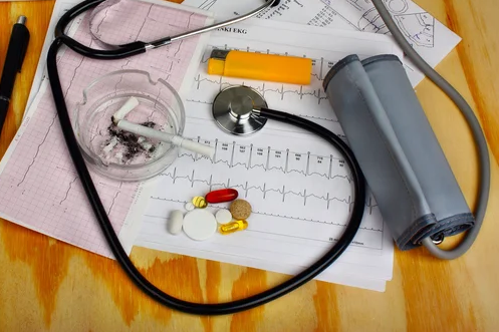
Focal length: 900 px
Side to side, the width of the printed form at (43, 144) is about 0.12m.
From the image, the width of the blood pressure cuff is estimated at 0.08m.
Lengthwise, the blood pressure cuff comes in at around 0.16m.
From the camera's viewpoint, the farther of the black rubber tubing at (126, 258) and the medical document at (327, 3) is the medical document.
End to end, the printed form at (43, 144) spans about 0.22m.
